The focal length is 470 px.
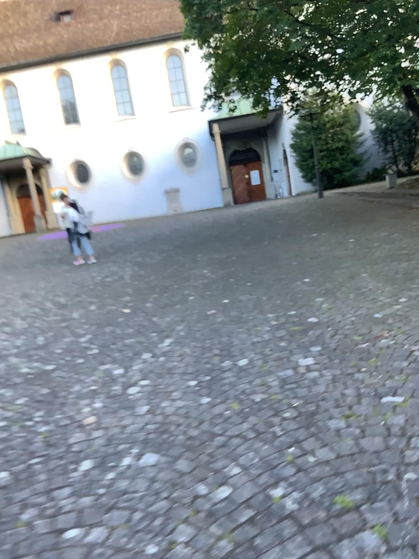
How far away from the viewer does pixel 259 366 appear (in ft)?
11.1

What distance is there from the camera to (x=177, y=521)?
77.1 inches

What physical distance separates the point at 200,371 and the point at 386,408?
139 centimetres

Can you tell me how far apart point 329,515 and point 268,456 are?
1.58 ft

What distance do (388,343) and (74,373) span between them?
246cm

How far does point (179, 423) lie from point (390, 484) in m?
1.24

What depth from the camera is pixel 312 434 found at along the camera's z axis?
2.42m

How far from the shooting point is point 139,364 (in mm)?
3807

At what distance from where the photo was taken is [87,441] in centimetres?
273

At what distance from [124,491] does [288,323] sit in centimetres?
236

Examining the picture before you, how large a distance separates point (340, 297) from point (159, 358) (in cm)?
197

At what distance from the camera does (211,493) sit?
210cm

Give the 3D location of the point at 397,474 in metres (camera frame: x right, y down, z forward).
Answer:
(0.81, 0.86, 2.02)

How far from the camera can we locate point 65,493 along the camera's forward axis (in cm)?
227

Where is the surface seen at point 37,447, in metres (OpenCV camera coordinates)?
(-1.01, 1.02, 2.75)

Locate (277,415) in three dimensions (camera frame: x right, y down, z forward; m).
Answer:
(0.39, 0.81, 2.67)

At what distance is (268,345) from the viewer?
3779 mm

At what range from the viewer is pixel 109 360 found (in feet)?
13.2
